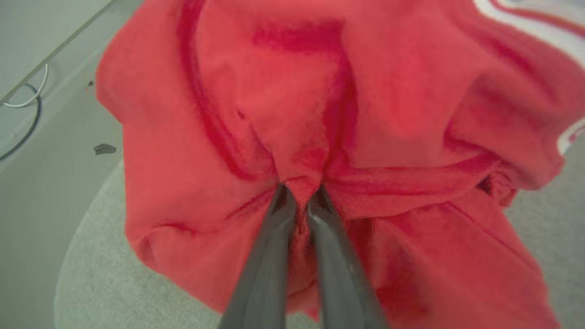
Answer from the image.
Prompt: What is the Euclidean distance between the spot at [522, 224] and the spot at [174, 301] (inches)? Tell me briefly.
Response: ~8.2 in

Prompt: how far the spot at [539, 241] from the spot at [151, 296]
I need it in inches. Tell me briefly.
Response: The distance is about 9.0 in.

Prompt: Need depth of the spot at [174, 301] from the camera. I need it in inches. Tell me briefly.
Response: Roughly 4.9 in.

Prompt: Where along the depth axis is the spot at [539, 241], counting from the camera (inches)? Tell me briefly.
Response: The spot at [539, 241] sits about 4.8 in away.

